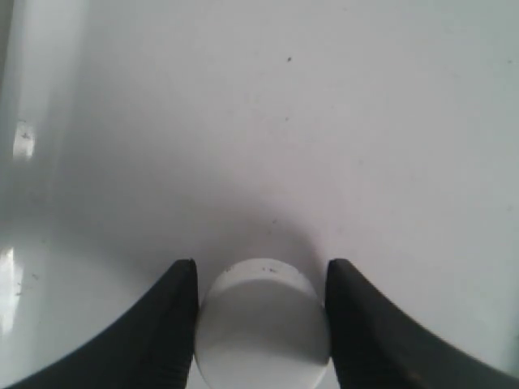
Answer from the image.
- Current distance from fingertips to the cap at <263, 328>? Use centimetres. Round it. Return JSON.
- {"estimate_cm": 2}
